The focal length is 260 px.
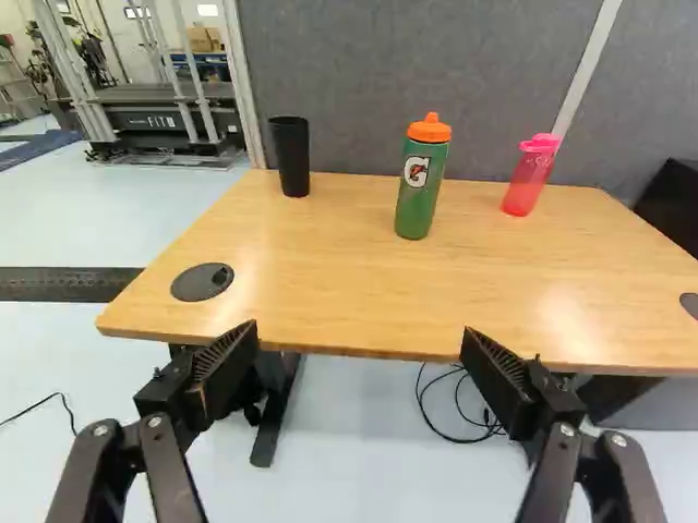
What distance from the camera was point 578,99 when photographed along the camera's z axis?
0.644 meters

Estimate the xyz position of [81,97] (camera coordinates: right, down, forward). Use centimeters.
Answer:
(-244.4, -153.1, 217.2)

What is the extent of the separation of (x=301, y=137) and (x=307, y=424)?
838 millimetres

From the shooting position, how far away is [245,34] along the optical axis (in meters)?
0.595

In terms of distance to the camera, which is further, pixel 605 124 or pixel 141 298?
pixel 605 124

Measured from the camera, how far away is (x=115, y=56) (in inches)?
187.31

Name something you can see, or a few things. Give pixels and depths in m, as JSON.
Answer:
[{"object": "wooden counter", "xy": [327, 271], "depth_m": 0.433}, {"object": "black cup", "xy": [290, 156], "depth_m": 0.571}, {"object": "green bottle", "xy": [416, 191], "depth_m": 0.452}, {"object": "pink bottle", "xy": [529, 177], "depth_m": 0.549}, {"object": "grey partition", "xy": [413, 65], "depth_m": 0.624}]

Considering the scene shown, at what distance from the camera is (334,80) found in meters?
0.650

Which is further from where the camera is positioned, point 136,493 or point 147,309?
point 136,493

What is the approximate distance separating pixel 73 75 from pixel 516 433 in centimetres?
361.2

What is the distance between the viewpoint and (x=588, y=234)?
55.3cm

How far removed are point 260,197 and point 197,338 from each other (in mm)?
407

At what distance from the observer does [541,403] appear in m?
0.111

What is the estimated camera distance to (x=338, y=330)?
1.126 ft

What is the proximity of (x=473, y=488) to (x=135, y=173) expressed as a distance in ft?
10.953

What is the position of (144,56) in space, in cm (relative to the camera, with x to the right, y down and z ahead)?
(-406.4, -408.1, 474.0)

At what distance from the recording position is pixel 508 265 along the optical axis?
464 mm

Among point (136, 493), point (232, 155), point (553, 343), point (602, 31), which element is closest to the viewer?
point (553, 343)
